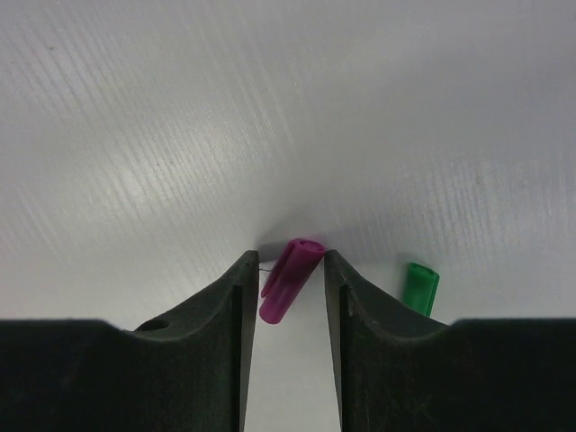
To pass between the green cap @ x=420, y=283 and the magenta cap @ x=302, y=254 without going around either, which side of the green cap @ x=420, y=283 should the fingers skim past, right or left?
left
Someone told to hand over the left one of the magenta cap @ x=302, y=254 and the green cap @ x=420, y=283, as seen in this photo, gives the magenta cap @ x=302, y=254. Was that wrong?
no
